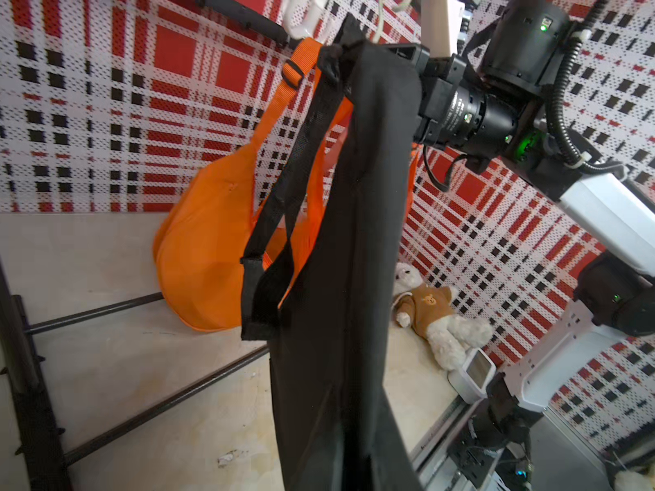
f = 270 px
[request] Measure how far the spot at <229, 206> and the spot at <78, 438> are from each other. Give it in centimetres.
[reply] Around 31.0 cm.
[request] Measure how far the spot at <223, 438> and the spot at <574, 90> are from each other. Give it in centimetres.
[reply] Around 97.5 cm.
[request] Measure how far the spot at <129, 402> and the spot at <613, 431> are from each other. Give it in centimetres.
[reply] Around 99.6 cm.
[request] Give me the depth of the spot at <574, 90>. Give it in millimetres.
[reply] 606 mm, roughly.
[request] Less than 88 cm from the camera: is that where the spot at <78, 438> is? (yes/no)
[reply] yes
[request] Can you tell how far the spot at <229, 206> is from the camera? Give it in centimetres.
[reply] About 39.3 cm from the camera.
